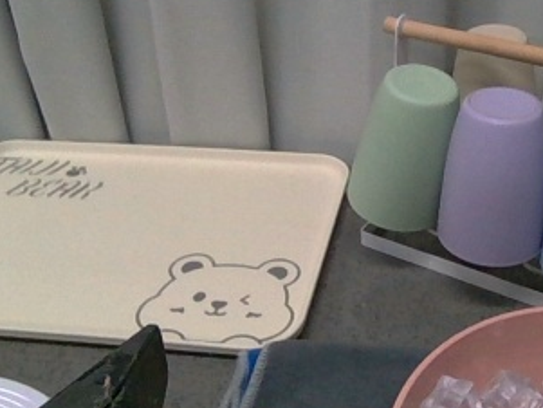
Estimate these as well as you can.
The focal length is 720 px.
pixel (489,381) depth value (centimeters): 36.8
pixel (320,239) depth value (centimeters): 61.5
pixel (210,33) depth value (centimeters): 66.8
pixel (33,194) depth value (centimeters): 72.7
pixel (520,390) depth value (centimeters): 34.7
